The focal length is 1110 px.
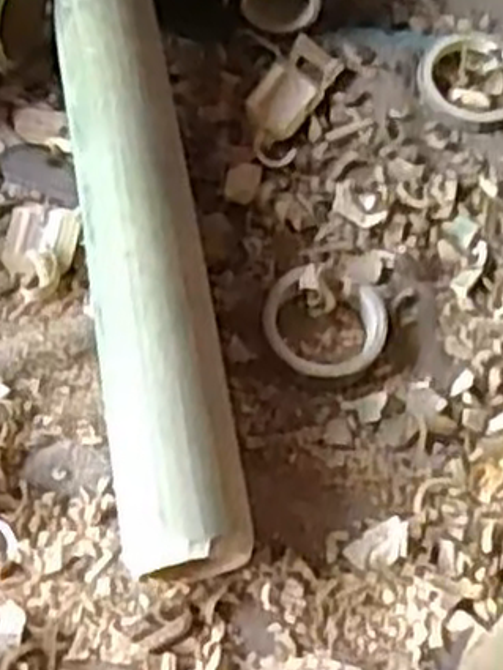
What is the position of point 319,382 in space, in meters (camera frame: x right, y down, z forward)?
(0.039, 0.028, 0.651)

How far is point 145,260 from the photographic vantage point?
59.6 centimetres

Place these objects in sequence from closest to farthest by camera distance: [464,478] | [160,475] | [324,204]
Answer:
1. [160,475]
2. [464,478]
3. [324,204]

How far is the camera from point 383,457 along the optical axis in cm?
63.0

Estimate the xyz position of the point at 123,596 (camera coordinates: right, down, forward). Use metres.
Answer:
(-0.068, 0.139, 0.586)

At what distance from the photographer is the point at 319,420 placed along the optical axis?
0.64m

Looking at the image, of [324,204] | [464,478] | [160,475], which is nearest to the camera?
[160,475]

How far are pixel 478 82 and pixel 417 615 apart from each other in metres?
0.36

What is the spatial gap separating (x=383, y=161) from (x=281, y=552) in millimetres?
266

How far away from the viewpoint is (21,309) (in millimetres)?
656

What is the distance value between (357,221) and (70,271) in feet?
0.59

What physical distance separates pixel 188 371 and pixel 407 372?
14.8 cm

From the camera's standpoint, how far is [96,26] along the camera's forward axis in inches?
25.83

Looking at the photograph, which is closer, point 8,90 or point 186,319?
point 186,319

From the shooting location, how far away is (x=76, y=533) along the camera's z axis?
1.972 feet

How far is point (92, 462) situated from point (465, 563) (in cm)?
21.1

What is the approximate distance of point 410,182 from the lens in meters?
0.71

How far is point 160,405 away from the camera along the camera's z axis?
56.1 cm

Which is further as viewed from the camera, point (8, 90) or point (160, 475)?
point (8, 90)

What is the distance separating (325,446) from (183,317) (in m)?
0.12

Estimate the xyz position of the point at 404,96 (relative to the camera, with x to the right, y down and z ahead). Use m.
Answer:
(0.100, -0.157, 0.744)

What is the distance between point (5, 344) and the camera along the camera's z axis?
25.47 inches
